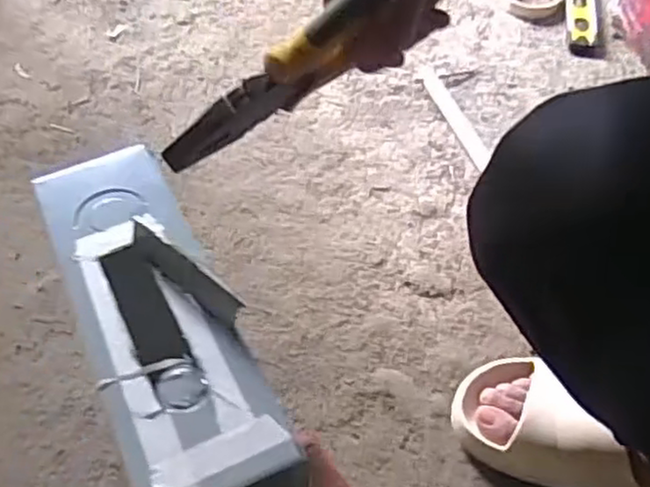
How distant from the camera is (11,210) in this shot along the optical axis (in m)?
0.811

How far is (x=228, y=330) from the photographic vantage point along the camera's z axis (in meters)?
0.368

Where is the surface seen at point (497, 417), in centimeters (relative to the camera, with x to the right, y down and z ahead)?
(15.6, 15.7, 62.3)

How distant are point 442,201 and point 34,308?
0.486 m

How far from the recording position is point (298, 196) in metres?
0.842

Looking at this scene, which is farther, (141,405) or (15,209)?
(15,209)

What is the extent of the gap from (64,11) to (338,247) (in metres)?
0.626

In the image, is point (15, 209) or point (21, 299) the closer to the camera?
point (21, 299)

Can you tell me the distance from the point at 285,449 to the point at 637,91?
227 millimetres

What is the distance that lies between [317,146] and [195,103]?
0.592 feet

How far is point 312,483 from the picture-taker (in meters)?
0.355

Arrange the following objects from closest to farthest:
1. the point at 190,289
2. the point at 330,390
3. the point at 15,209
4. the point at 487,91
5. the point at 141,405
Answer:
the point at 141,405
the point at 190,289
the point at 330,390
the point at 15,209
the point at 487,91

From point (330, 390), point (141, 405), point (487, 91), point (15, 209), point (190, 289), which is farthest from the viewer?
point (487, 91)

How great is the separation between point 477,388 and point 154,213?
0.371 m

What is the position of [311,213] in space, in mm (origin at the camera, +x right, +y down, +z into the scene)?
(-17, -35, 826)

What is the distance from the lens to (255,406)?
1.112 feet

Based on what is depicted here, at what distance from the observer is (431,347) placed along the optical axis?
0.711 metres

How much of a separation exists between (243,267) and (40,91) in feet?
1.422

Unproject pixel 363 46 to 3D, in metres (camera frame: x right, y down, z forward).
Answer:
(0.020, -0.103, 0.368)

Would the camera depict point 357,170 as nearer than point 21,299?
No

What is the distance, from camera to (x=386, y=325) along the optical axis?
731mm

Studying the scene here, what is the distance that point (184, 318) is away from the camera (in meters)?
0.370

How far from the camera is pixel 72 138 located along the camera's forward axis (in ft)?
2.923
